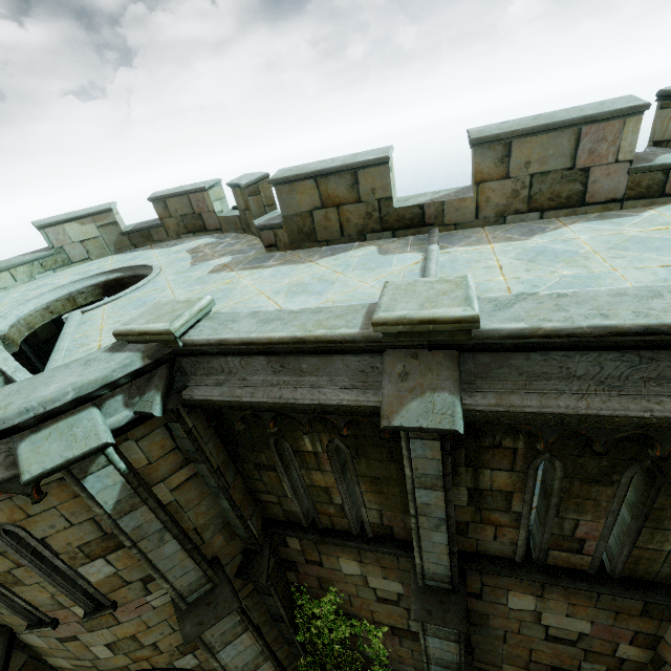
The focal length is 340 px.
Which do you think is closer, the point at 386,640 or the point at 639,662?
the point at 639,662

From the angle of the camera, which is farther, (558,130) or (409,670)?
(409,670)

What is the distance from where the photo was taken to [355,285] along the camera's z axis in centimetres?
497

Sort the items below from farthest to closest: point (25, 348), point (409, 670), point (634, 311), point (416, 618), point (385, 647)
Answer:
point (25, 348) → point (409, 670) → point (385, 647) → point (416, 618) → point (634, 311)

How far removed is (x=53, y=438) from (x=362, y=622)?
7.55 m

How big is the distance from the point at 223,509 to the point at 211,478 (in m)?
0.91

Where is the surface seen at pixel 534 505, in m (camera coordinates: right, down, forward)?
(3.62, 3.10, 6.11)

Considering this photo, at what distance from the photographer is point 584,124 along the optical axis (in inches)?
197

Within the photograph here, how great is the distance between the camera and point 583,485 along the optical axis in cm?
416

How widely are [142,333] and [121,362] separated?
0.41 meters

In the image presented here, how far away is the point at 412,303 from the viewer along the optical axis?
3301 mm

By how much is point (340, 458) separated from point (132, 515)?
122 inches

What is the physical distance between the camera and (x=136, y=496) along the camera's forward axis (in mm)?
4766

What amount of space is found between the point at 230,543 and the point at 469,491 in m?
4.67

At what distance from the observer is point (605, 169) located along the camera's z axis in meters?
5.22

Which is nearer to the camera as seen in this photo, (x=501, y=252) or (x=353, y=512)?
(x=501, y=252)

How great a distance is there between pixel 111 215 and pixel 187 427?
953cm

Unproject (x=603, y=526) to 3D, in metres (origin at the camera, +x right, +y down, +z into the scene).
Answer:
(3.55, 2.53, 4.44)

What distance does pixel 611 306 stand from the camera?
3.00 m

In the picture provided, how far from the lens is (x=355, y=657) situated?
8.22 m

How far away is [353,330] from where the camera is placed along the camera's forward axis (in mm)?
3543

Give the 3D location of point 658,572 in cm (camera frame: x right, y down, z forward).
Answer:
(449, 330, 466)

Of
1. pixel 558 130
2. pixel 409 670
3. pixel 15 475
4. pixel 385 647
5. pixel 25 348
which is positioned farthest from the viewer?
pixel 25 348
